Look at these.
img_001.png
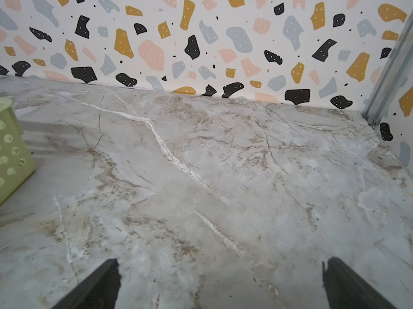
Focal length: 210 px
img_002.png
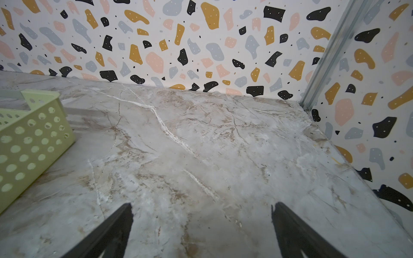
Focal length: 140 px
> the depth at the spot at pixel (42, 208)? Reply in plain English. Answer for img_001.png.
The spot at pixel (42, 208) is at a depth of 240 millimetres.
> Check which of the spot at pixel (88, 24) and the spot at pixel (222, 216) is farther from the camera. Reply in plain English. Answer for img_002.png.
As for the spot at pixel (88, 24) and the spot at pixel (222, 216), the farther away is the spot at pixel (88, 24).
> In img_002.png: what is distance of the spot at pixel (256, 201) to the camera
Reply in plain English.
From the lens, the spot at pixel (256, 201) is about 203 millimetres away.
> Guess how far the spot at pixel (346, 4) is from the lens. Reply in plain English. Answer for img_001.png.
The photo places the spot at pixel (346, 4) at a depth of 353 millimetres.
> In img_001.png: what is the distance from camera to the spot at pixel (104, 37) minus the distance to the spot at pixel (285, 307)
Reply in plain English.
The depth offset of the spot at pixel (104, 37) relative to the spot at pixel (285, 307) is 290 millimetres.
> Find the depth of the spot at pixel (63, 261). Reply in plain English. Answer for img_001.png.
From the lens, the spot at pixel (63, 261) is about 200 millimetres away.
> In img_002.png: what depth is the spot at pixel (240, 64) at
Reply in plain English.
The scene depth at the spot at pixel (240, 64) is 439 millimetres.
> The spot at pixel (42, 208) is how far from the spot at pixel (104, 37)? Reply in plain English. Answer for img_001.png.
The 3D distance between the spot at pixel (104, 37) and the spot at pixel (42, 208) comes to 364 millimetres.
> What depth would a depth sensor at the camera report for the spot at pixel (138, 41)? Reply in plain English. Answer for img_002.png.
From the lens, the spot at pixel (138, 41) is about 430 millimetres away.
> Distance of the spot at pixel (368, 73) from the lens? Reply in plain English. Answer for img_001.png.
The distance between the lens and the spot at pixel (368, 73) is 410 millimetres.
